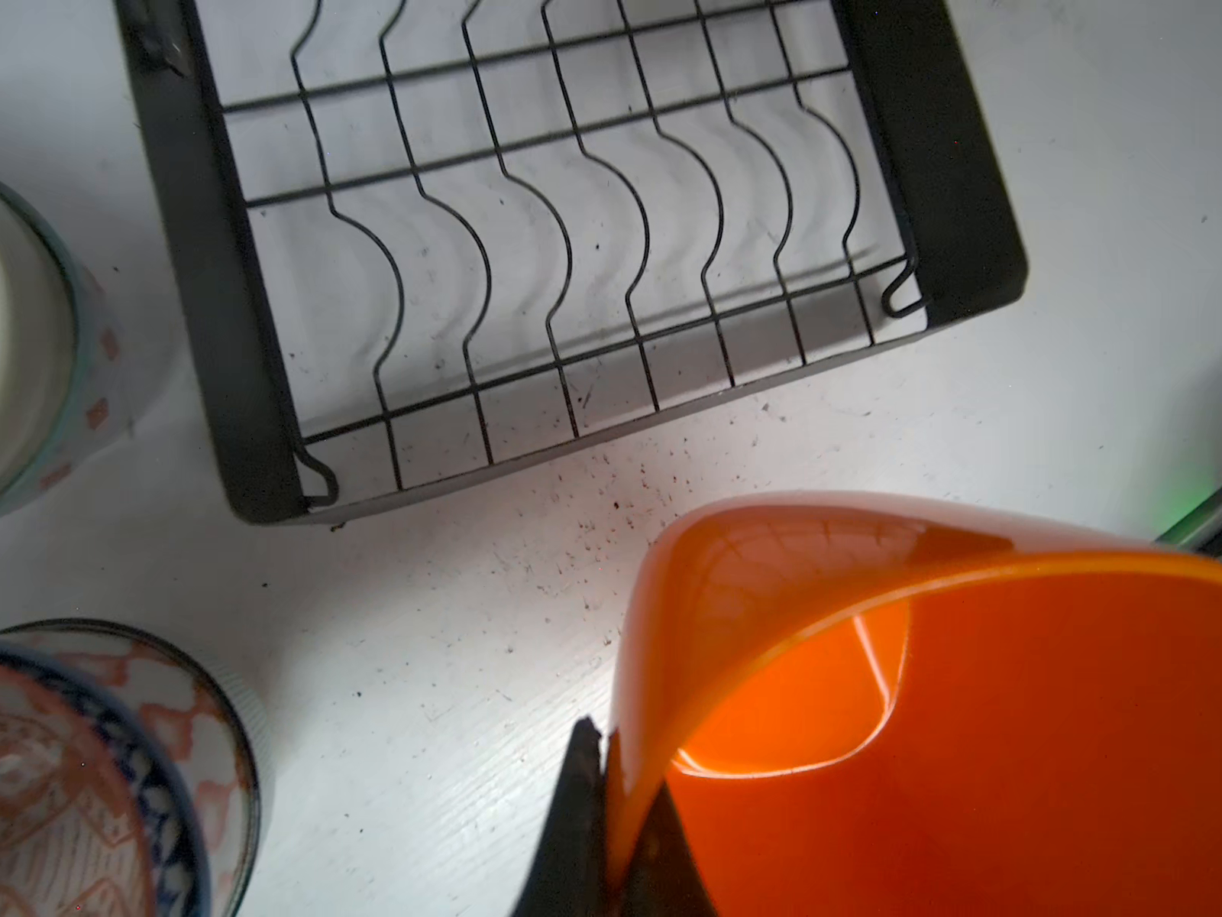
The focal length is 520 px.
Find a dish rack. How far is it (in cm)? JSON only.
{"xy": [529, 224], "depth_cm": 22.4}
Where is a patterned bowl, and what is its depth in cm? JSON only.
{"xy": [10, 829], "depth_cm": 10.1}
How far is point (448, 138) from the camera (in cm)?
22.1
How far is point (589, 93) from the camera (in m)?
0.23
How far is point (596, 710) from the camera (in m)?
0.23
